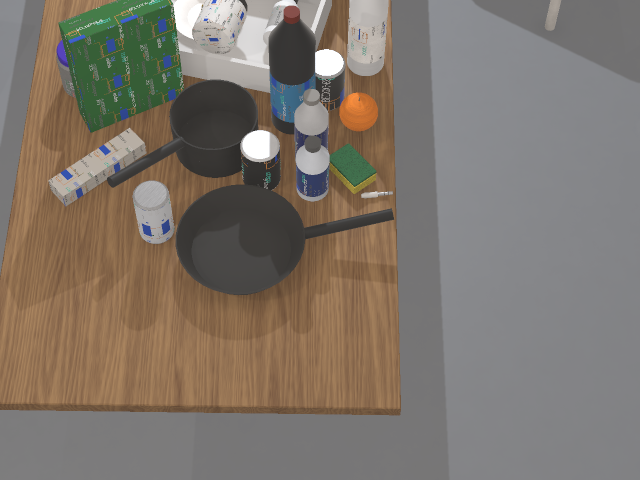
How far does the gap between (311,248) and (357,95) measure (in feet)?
1.083

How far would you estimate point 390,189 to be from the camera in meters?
2.531

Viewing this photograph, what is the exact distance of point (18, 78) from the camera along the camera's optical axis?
3550 millimetres

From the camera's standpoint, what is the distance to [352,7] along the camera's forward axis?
253.2cm

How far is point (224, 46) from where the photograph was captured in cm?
261.9

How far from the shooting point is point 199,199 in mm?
2461

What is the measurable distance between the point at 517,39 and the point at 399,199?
639mm

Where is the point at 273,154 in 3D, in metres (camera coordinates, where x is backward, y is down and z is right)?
(-2.438, -0.159, -0.087)

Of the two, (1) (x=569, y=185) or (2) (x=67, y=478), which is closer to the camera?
(2) (x=67, y=478)

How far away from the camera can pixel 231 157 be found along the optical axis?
249.5 cm

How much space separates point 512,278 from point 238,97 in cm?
98.8

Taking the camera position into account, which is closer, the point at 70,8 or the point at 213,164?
the point at 213,164

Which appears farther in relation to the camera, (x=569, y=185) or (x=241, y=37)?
(x=569, y=185)

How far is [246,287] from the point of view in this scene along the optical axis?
2.407 meters

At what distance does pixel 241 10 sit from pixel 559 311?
3.668ft

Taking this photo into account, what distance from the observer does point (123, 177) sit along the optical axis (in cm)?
239.8

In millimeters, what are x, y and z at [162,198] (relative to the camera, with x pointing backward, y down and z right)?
(-2368, -75, -285)
